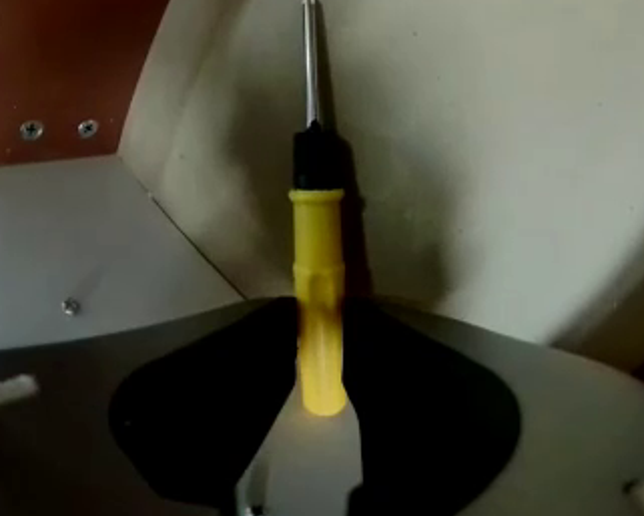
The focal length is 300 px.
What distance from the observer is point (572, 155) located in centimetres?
8.1

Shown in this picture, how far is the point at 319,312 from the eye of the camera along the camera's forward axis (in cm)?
11.9

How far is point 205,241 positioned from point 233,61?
3.56 inches

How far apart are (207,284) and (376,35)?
13.3 cm

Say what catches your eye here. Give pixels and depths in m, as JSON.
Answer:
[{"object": "screwdriver", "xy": [317, 251], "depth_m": 0.111}]

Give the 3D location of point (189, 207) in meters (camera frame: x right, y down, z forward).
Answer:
(-0.069, -0.023, 0.150)

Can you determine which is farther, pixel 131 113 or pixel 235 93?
pixel 131 113

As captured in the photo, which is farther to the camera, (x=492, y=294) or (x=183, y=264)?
(x=183, y=264)

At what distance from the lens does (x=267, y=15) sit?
0.319 ft

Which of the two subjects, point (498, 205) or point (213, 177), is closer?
point (498, 205)

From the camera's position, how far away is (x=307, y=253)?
112 millimetres

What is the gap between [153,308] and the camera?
12.5 cm

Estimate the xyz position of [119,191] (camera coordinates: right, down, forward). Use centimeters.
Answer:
(-11.2, -3.0, 14.8)

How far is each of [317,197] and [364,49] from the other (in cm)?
5.8

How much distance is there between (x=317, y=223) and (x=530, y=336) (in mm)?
94

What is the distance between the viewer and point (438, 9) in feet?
0.252

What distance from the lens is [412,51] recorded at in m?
0.086

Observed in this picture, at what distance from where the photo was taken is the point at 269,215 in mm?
132
